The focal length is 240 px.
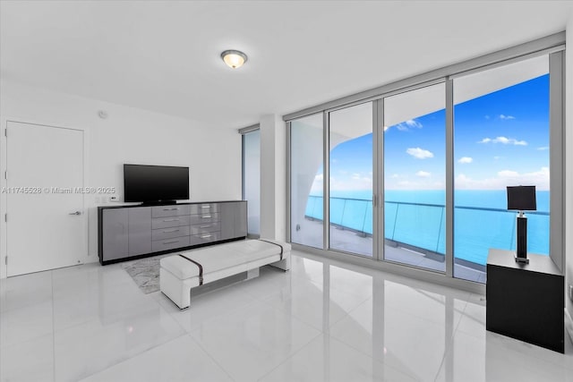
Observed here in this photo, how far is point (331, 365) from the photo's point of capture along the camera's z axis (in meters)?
1.73

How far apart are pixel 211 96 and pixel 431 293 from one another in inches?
168

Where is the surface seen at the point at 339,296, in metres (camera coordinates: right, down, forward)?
(0.62, 1.23, 2.84)

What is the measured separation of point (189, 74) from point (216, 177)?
294cm

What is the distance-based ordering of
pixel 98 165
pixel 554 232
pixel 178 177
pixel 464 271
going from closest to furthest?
pixel 554 232
pixel 464 271
pixel 98 165
pixel 178 177

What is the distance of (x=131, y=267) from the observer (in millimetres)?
3904

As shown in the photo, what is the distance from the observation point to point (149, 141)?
15.9ft

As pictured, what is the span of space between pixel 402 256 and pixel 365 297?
52.9 inches

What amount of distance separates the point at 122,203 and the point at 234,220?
2202 mm

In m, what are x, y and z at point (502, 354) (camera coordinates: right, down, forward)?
(1.64, 1.24, 1.85)

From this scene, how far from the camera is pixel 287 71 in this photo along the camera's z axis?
10.6ft

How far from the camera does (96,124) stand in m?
4.23

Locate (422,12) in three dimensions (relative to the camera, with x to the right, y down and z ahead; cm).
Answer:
(120, -158, 216)

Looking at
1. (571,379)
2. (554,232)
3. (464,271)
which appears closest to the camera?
(571,379)

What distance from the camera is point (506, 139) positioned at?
2934 millimetres

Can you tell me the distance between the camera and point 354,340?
202 centimetres

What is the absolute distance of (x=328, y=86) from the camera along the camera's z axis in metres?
3.72

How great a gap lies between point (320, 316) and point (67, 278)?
3.55 metres

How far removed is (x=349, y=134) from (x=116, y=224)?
4.32 metres

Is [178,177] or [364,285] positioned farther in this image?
[178,177]

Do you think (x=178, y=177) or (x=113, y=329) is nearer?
(x=113, y=329)

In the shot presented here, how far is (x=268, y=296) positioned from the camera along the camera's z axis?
2.86 m

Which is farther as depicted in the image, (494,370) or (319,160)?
(319,160)
